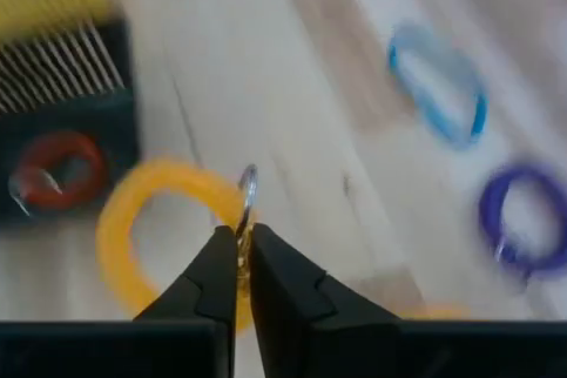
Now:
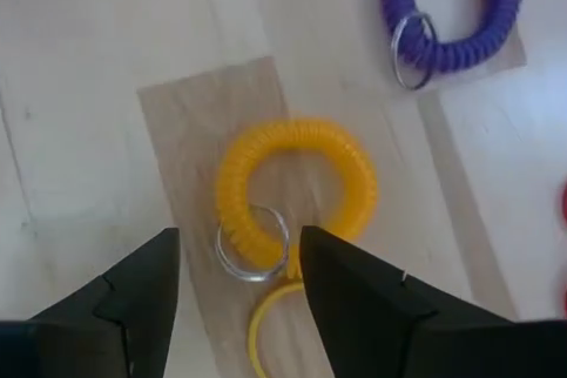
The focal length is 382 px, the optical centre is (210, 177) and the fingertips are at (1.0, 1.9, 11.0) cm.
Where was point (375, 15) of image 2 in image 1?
[473, 229]
